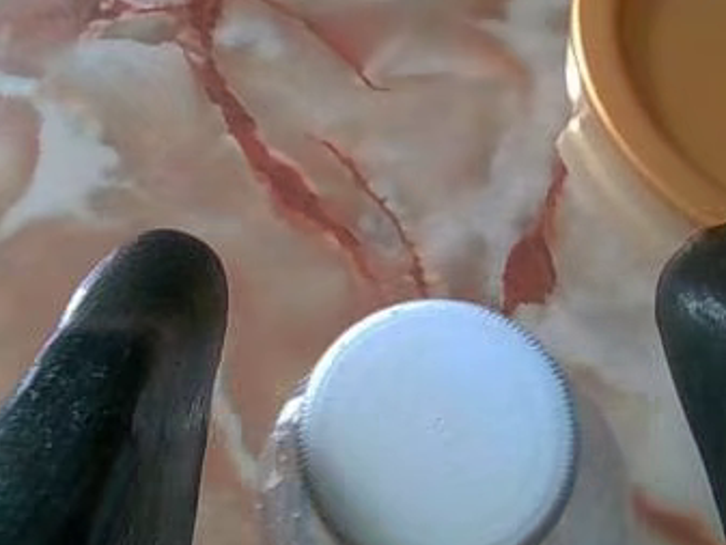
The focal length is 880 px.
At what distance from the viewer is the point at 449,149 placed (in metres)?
0.256

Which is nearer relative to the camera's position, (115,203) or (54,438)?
(54,438)

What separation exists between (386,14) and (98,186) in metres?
0.106

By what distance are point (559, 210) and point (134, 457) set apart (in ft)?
0.630

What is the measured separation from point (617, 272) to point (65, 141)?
0.171 meters

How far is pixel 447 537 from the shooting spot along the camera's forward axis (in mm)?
84

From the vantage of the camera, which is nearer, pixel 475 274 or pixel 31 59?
pixel 475 274

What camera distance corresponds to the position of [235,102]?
0.891ft

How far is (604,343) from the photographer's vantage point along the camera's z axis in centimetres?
22.9

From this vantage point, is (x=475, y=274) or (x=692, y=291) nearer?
(x=692, y=291)

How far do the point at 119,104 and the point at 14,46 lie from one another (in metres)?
0.047

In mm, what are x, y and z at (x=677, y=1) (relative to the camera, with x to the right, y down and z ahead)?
(75, -65, 204)

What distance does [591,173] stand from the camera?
198mm

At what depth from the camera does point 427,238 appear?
0.246 m

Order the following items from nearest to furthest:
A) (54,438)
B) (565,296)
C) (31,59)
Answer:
(54,438)
(565,296)
(31,59)

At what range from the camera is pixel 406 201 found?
0.251m

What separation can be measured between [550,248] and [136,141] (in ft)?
0.425

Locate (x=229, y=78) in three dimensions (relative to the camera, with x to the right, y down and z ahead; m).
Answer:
(-0.042, -0.062, 0.275)

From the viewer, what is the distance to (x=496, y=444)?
0.086 m

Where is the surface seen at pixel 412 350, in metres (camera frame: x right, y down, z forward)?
(0.005, 0.008, 0.092)

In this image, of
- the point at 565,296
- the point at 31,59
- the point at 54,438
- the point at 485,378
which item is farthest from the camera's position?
the point at 31,59

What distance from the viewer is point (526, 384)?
8.8cm

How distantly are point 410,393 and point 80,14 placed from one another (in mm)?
247
